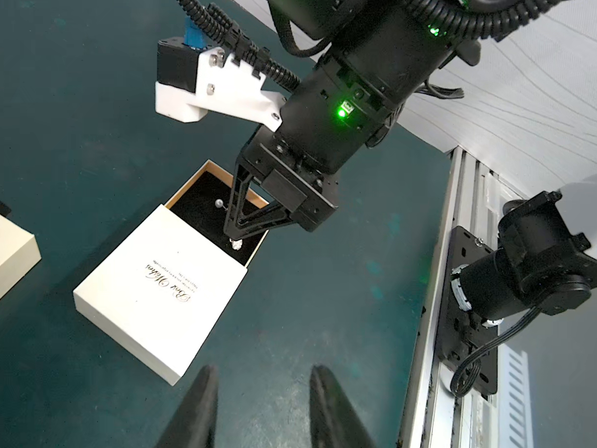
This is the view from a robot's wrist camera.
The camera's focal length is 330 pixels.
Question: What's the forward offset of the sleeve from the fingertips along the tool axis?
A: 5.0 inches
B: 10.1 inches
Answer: A

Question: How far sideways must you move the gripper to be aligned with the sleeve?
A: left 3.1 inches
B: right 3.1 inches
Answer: A

